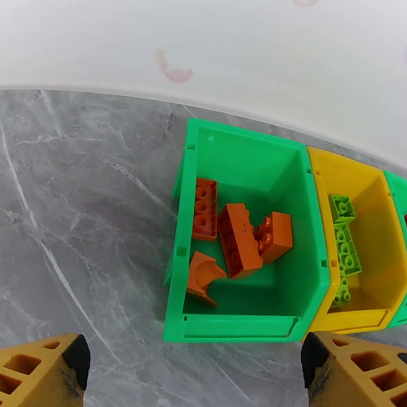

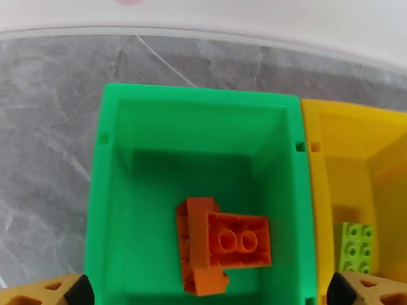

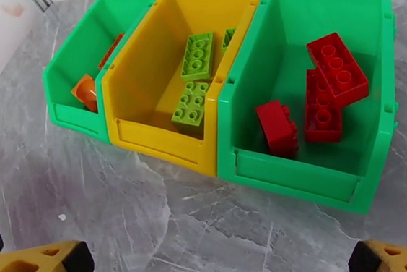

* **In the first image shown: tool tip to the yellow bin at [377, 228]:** 278 mm
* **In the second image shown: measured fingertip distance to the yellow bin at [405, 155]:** 204 mm
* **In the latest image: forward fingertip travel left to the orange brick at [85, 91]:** 272 mm
